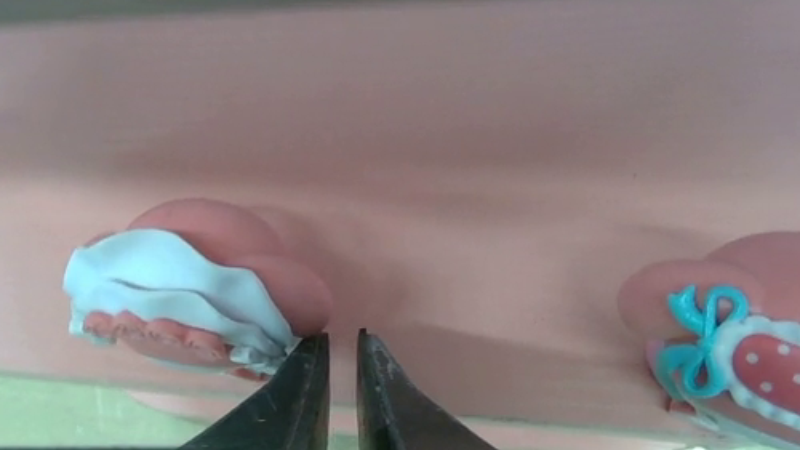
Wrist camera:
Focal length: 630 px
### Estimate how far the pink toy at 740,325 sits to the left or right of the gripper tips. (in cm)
Right: 6.5 cm

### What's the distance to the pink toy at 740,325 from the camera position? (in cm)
Approximately 10.1 cm

